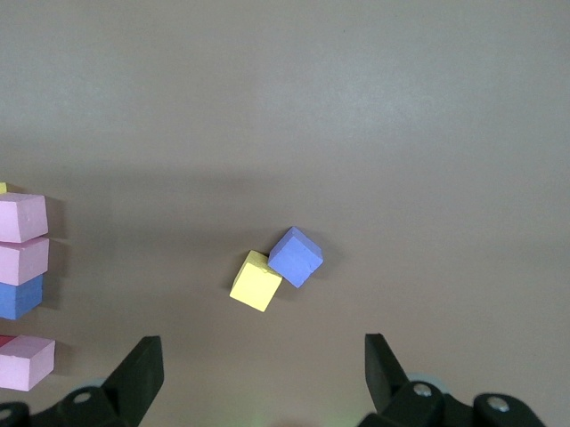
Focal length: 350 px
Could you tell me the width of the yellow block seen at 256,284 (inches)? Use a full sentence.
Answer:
The yellow block seen at 256,284 has a width of 2.4 inches.
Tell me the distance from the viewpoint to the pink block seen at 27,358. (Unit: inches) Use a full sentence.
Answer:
The z-distance from the camera to the pink block seen at 27,358 is 21.9 inches.
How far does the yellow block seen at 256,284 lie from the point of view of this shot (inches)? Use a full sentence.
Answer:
The yellow block seen at 256,284 is at a depth of 20.3 inches.
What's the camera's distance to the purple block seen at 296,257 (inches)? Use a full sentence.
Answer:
The range from the camera to the purple block seen at 296,257 is 19.7 inches.
